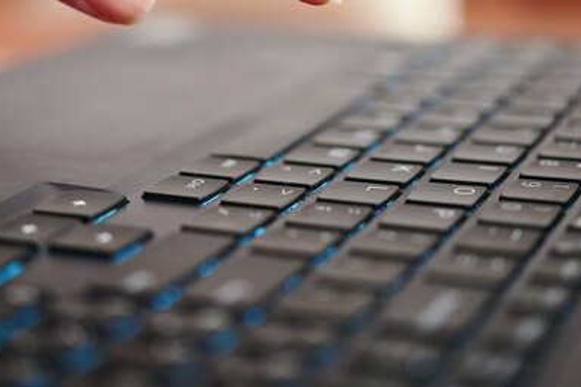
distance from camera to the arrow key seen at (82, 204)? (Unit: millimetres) It's about 310 millimetres away.
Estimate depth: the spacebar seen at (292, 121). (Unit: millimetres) Estimated at 392 millimetres.
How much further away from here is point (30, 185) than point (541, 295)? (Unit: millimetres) 68 millimetres farther.
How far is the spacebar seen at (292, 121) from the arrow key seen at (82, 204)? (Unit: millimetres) Roughly 93 millimetres.
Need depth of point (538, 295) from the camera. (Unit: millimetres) Estimated at 267 millimetres.
